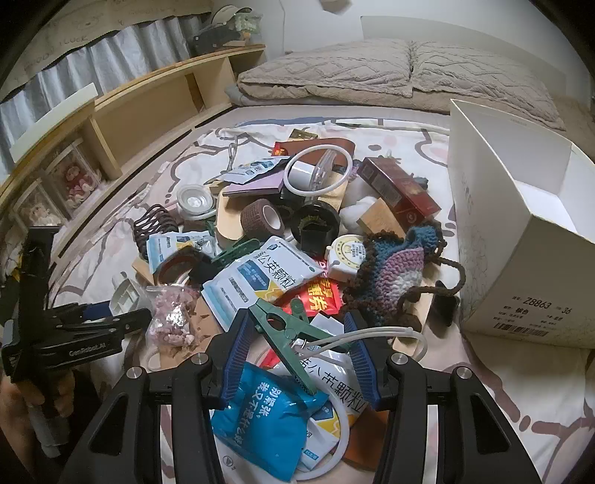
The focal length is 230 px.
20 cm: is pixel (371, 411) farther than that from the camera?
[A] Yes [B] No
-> [B] No
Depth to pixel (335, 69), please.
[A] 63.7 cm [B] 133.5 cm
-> [A] 63.7 cm
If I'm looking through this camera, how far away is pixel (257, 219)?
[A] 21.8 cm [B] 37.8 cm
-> [A] 21.8 cm
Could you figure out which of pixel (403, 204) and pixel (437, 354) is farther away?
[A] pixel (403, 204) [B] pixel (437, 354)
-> [A] pixel (403, 204)
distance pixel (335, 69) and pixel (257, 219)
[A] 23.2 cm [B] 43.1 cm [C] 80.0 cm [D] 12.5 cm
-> [C] 80.0 cm
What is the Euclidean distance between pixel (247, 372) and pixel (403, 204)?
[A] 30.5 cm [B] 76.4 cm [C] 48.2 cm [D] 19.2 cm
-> [D] 19.2 cm
